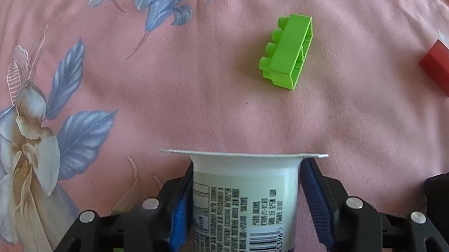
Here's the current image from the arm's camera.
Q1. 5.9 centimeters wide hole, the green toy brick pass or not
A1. yes

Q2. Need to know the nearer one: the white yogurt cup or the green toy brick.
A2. The white yogurt cup is nearer the lens.

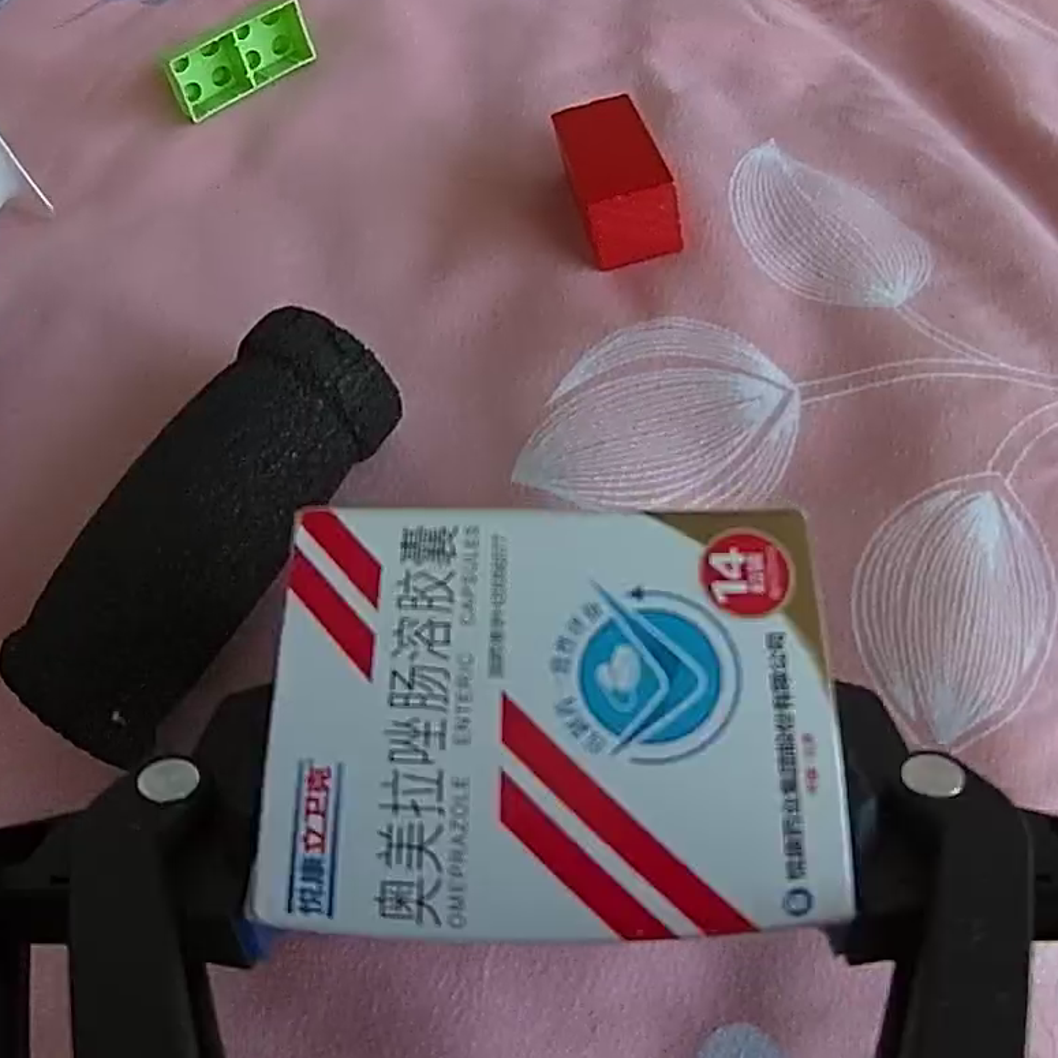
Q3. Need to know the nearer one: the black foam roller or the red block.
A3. The black foam roller is nearer the lens.

